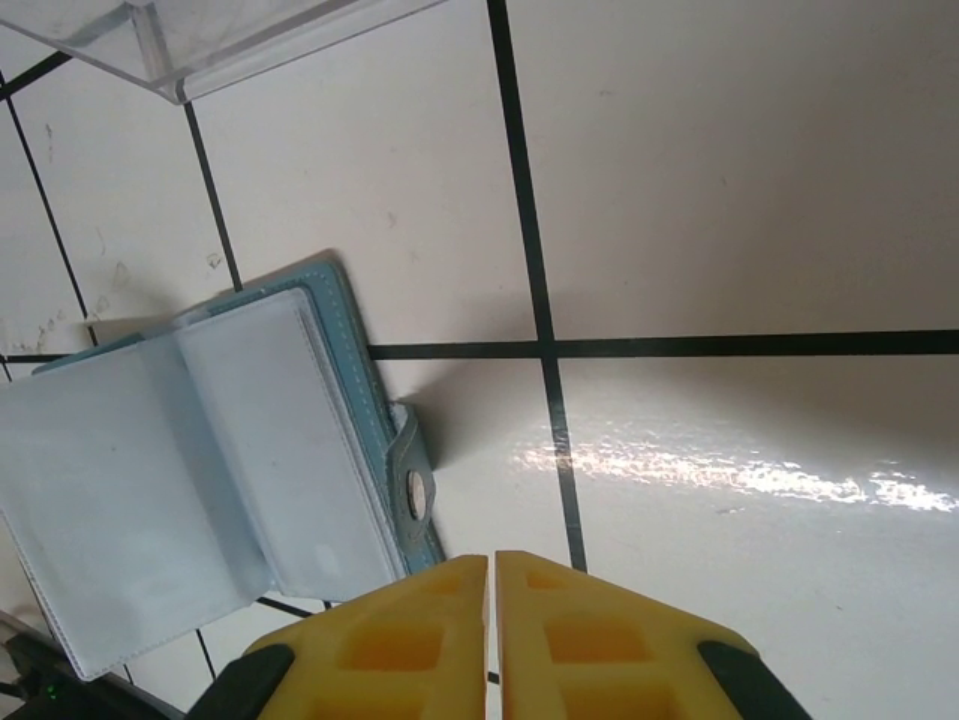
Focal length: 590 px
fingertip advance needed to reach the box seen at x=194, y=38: 4.2 inches
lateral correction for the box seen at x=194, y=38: left
